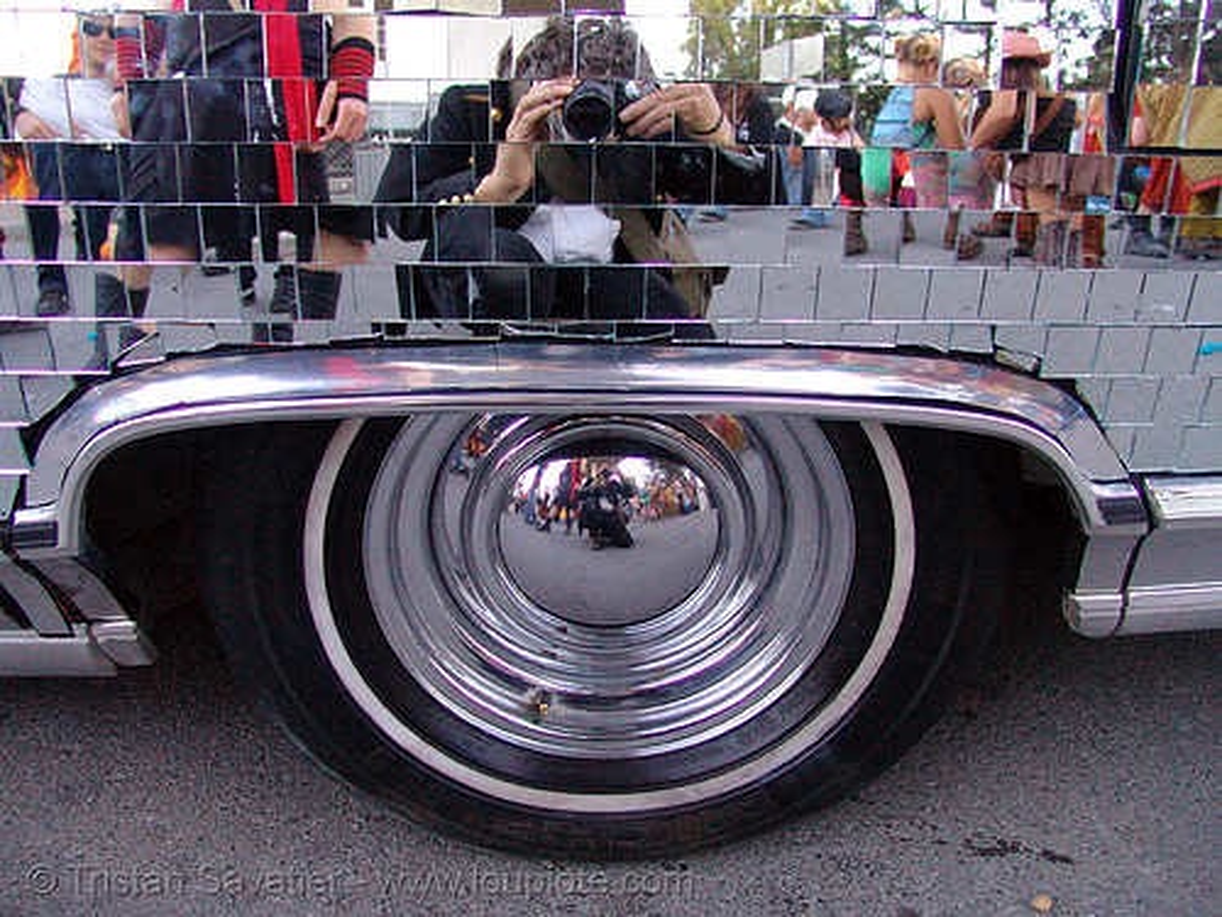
1. How long is the black tire at (531, 764) please (cm)?
Lengthwise, the black tire at (531, 764) comes in at around 68.5 centimetres.
2. Length of the wheel well arch at (179, 458) (cm)?
Judging from the image, the wheel well arch at (179, 458) is about 85.0 centimetres long.
3. i need the depth for the black tire at (531, 764)
Measure in cm.
The black tire at (531, 764) lies at roughly 122.4 centimetres from the camera.
4. Actual length of the chrome fender trim at (570, 392), please. Measure in cm.
Measured end to end, the chrome fender trim at (570, 392) is approximately 80.9 centimetres.
